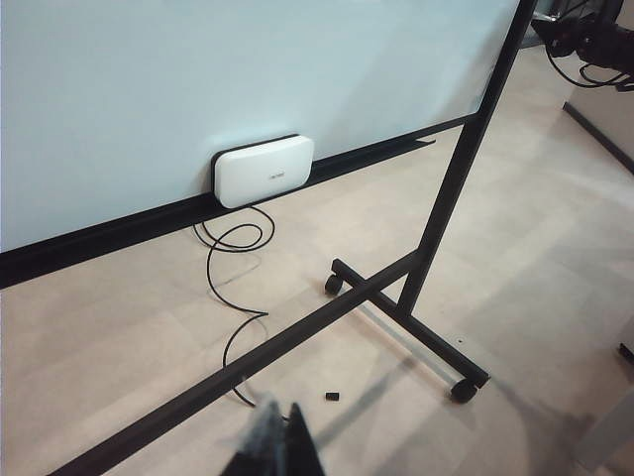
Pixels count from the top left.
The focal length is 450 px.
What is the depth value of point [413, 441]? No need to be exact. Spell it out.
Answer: Three feet
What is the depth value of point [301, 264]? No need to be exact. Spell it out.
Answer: Five feet
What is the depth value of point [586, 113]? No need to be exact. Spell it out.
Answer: Ten feet
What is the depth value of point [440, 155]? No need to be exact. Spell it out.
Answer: Eight feet
